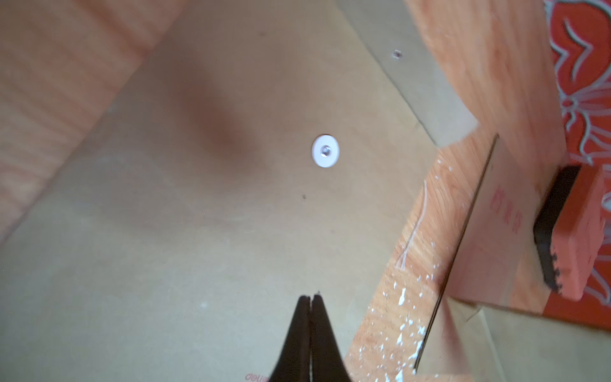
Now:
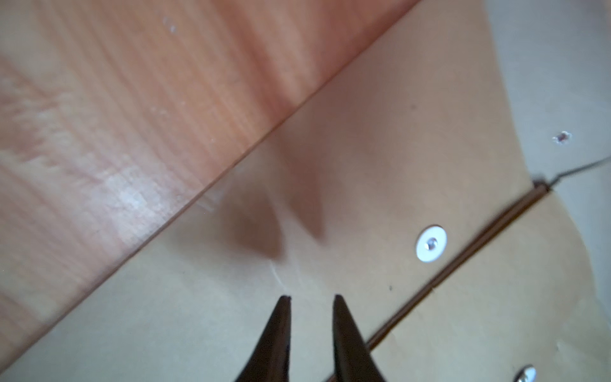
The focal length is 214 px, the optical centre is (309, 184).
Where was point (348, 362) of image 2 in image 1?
on the gripper
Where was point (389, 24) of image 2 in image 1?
out of view
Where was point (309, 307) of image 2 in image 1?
[231, 227]
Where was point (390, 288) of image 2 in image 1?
[302, 196]
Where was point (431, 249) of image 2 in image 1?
[326, 155]
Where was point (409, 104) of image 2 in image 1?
[259, 35]
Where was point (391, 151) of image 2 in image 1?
[258, 77]
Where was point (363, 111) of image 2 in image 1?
[219, 47]
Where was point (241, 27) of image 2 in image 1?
out of view
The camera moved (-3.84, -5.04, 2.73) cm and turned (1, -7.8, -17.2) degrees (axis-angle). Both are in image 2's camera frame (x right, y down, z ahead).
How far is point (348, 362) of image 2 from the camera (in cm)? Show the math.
Same point in image 1: it moves with the camera, so can't triangulate
Depth: about 6.2 cm
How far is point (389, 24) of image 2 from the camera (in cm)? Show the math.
Same point in image 1: out of view, so can't triangulate
Depth: about 10.4 cm
